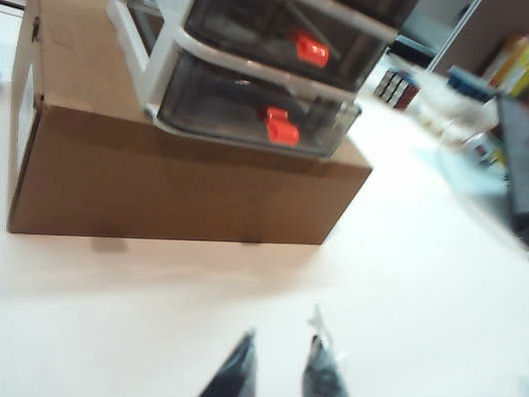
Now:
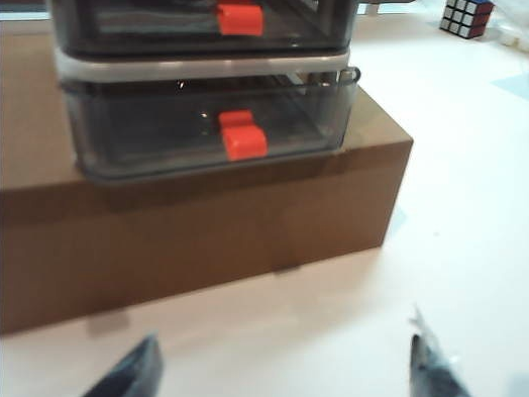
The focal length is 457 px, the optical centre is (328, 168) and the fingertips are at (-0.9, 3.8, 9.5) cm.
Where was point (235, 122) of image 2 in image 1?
[277, 116]
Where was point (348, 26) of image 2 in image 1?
[360, 77]
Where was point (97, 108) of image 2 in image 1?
[193, 77]
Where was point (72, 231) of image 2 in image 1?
[123, 161]
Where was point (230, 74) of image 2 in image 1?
[285, 83]
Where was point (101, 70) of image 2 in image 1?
[210, 53]
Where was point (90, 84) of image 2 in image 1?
[197, 59]
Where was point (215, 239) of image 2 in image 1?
[214, 201]
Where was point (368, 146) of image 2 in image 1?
[344, 164]
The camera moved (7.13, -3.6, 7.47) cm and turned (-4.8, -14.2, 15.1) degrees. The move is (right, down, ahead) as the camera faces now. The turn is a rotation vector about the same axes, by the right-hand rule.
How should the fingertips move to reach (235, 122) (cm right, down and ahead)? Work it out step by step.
In image 1: (277, 116)
Lens distortion: small
With the camera's turn undone = (277, 116) rotated by (4.8, 14.2, -15.1) degrees = (373, 77)
Parallax in x = 373 - 235 = 138 px
Pixels from centre = 373 - 328 = 45 px
Depth = (focal length * move right - pixels from centre * move ahead) / parallax = (457 * 7.13 - 45 * 7.47) / 138 = (3258.41 - 336.15) / 138 = 2922.26 / 138 = 21.2 cm
Right of the camera = (x - centre x) * depth / focal length = (235 - 328) * 21.2 / 457 = -4.3 cm
Down from the camera = (y - centre y) * depth / focal length = (122 - 168) * 21.2 / 457 = -2.1 cm
From the fingertips = (right, down, depth) - fingertips = (-4.3, -2.1, 21.2) - (-0.9, 3.8, 9.5) = (-3.4, -5.9, 11.7) cm
Between the fingers? no
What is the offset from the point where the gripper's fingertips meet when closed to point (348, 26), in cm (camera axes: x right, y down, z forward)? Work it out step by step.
In image 1: (360, 77)
Lens distortion: small
With the camera's turn undone = (360, 77) rotated by (4.8, 14.2, -15.1) degrees = (447, 11)
Parallax in x = 447 - 348 = 99 px
Pixels from centre = 447 - 328 = 119 px
Depth = (focal length * move right - pixels from centre * move ahead) / parallax = (457 * 7.13 - 119 * 7.47) / 99 = (3258.41 - 888.93) / 99 = 2369.48 / 99 = 23.9 cm
Right of the camera = (x - centre x) * depth / focal length = (348 - 328) * 23.9 / 457 = 1.0 cm
Down from the camera = (y - centre y) * depth / focal length = (26 - 168) * 23.9 / 457 = -7.4 cm
From the fingertips = (right, down, depth) - fingertips = (1.0, -7.4, 23.9) - (-0.9, 3.8, 9.5) = (1.9, -11.2, 14.4) cm
Between the fingers? no
